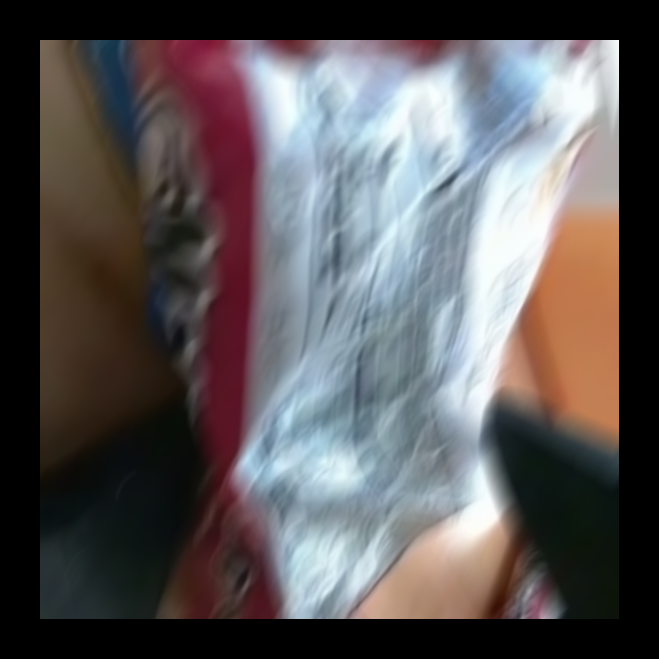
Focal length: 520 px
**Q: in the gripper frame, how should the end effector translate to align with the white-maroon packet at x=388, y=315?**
3 mm to the right, then 30 mm up

